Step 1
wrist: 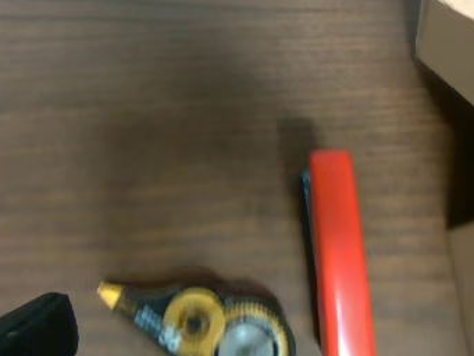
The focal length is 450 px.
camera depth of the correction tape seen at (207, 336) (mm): 215
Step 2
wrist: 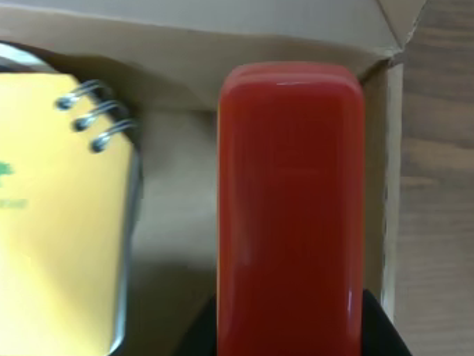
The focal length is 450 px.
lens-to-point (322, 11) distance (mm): 145
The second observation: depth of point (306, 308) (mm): 65
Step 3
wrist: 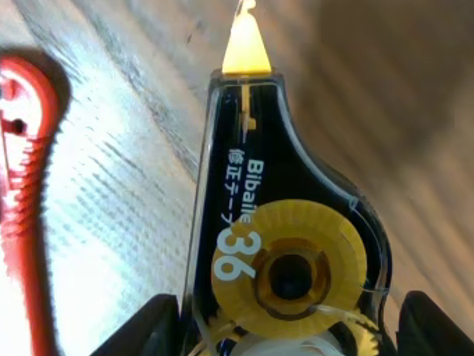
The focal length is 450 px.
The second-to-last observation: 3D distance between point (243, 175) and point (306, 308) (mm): 21
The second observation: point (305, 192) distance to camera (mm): 64
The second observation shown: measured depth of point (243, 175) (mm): 65
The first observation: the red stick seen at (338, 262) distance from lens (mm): 201
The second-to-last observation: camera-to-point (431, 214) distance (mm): 233
